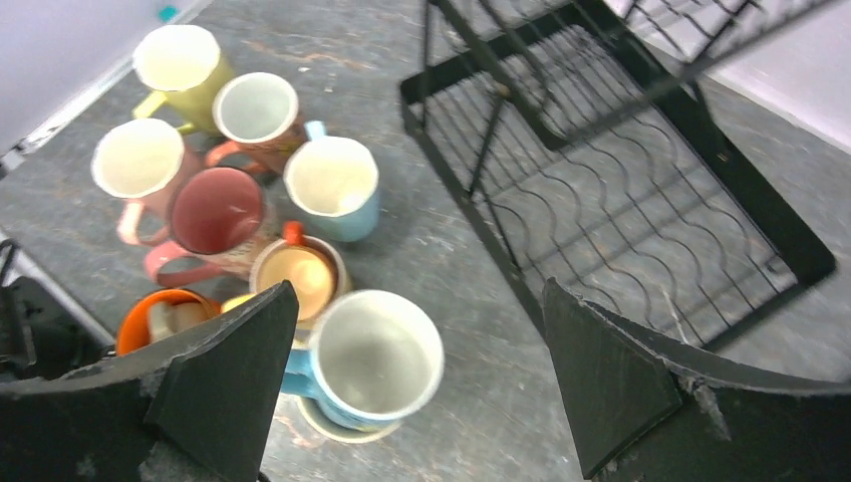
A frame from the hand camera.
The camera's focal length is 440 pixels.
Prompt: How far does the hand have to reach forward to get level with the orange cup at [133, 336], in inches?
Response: 3.9 in

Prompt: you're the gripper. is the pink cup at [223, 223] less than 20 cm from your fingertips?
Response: No

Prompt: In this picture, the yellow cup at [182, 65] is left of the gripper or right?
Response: Left

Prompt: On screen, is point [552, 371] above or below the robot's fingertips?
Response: Below

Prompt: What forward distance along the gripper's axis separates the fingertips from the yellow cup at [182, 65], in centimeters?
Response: 33.7 cm

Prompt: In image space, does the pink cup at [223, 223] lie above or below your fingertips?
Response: Above

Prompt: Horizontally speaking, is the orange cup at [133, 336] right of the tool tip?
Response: No

